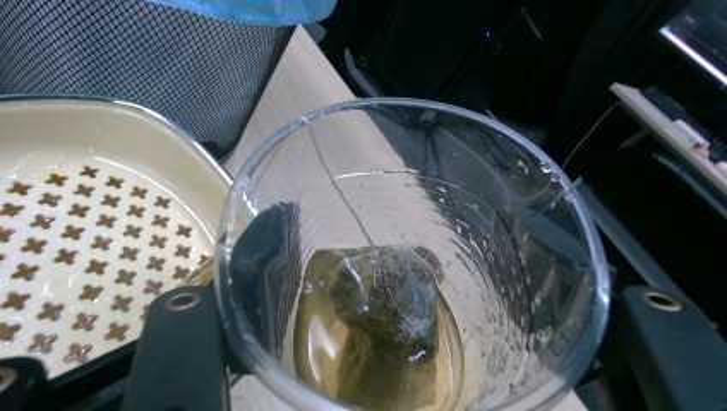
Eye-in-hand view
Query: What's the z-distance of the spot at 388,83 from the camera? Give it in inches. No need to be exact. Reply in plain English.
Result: The scene depth at the spot at 388,83 is 71 inches.
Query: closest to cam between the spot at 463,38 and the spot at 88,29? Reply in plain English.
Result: Looking at the spot at 463,38 and the spot at 88,29, the camera sits closer to the spot at 88,29.
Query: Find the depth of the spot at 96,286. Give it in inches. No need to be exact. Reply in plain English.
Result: The spot at 96,286 sits 6 inches from the camera.
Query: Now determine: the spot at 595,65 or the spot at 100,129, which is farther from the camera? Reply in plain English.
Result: As for the spot at 595,65 and the spot at 100,129, the farther away is the spot at 595,65.
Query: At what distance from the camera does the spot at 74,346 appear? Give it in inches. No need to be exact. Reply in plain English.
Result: Relative to the camera, the spot at 74,346 sits at a depth of 5 inches.
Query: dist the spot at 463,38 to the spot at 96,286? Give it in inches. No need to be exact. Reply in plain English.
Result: The vector from the spot at 463,38 to the spot at 96,286 has a length of 65 inches.
